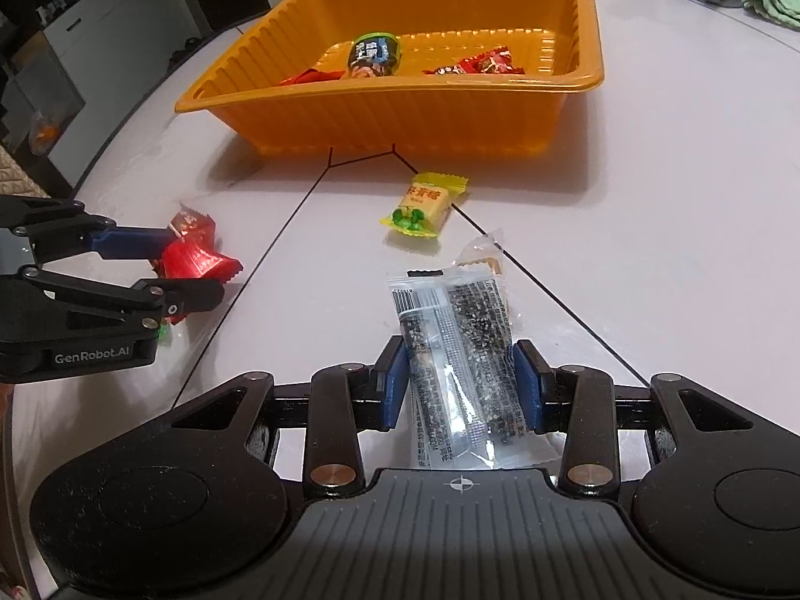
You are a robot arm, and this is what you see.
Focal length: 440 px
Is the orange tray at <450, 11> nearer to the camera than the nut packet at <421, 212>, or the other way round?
the nut packet
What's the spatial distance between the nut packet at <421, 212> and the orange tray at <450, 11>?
~23 cm
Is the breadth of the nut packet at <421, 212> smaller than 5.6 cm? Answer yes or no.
yes
